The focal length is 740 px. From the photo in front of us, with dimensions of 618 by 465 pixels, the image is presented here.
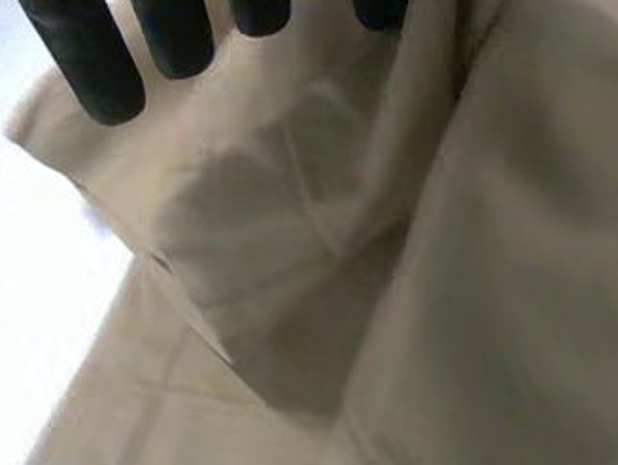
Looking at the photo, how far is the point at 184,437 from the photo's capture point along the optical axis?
25.4 cm

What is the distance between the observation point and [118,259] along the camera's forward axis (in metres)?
0.336

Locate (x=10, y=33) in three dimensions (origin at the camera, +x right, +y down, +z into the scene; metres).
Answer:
(-0.237, -0.159, 0.623)

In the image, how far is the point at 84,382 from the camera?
0.980 feet

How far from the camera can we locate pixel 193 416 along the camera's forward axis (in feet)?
0.842

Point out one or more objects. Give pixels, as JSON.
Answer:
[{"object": "shorts", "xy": [497, 361]}]

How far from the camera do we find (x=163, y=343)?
0.933ft

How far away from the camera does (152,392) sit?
0.895 ft

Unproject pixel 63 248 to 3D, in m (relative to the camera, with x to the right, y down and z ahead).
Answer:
(-0.117, 0.008, 0.369)

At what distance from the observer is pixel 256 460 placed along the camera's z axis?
0.774 feet

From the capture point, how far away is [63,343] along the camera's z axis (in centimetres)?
32.4
